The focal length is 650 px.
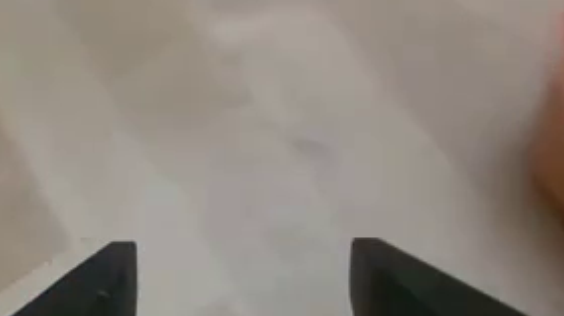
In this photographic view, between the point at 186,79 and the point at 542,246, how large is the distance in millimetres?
147

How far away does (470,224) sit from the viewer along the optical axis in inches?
9.77

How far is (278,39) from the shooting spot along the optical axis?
27.8 centimetres

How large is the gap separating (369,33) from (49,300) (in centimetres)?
22.0

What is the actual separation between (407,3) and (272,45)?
5.8 centimetres

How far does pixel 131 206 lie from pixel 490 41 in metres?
0.156

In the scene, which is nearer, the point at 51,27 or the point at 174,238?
the point at 174,238

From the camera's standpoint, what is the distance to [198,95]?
10.65 inches

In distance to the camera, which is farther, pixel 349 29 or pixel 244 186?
pixel 349 29

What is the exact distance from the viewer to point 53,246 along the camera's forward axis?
0.248 m

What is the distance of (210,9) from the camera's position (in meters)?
0.285

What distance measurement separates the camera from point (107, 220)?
25.2 cm

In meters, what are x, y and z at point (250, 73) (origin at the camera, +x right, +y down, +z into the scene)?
(-0.014, -0.035, 0.273)

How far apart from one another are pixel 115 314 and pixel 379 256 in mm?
41

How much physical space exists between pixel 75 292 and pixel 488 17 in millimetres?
237

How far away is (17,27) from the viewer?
28.5 centimetres

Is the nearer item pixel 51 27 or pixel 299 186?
pixel 299 186

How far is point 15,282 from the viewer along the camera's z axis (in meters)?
0.244

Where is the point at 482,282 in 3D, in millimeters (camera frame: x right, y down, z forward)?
(68, 43, 241)

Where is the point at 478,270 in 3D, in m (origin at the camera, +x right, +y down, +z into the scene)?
(0.067, 0.039, 0.243)

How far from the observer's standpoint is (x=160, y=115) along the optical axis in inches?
10.53
